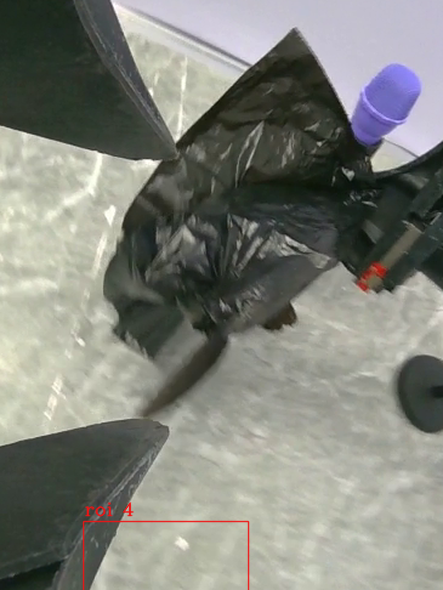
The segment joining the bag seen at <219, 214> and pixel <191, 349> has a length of 13 inches.
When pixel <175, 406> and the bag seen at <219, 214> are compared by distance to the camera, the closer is the bag seen at <219, 214>.
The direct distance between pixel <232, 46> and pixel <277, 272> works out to 24 inches.
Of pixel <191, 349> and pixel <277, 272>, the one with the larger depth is pixel <191, 349>.
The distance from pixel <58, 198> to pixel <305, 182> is 15 inches.
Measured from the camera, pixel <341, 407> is 25 inches away.
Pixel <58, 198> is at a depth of 22 inches.
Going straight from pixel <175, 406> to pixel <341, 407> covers 9 inches.
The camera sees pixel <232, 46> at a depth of 29 inches.
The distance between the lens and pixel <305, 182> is 11 inches.
